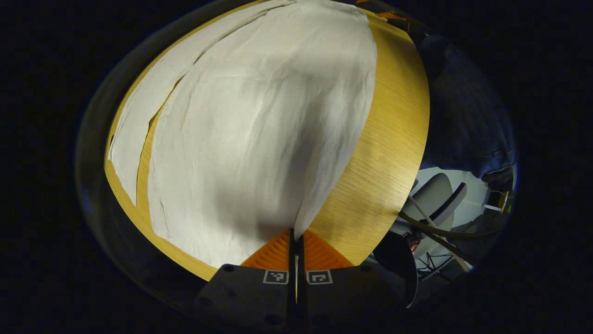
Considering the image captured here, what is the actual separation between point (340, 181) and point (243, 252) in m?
0.15

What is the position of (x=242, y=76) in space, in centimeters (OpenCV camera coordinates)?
(-5.9, -11.4, 12.3)

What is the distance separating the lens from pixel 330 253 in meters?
0.09

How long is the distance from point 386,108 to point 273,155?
12.9 cm

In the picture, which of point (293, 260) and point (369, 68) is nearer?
point (293, 260)

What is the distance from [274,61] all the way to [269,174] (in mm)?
140

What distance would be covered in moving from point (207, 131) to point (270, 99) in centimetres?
7.6

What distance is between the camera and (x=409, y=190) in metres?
0.13

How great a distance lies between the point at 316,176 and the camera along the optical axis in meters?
0.14

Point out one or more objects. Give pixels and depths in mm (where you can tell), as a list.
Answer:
- wooden table (384, 139): 126 mm
- grey chair (435, 195)

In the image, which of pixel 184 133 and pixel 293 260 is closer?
pixel 293 260

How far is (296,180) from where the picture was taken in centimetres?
13.7

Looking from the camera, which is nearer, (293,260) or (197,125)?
(293,260)

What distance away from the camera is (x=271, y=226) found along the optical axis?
14.5cm

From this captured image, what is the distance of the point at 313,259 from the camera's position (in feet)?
0.28

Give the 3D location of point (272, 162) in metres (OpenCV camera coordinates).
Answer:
(-0.022, -0.007, 0.136)

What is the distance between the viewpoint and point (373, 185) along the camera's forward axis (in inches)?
5.25

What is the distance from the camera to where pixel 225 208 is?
14.5 centimetres
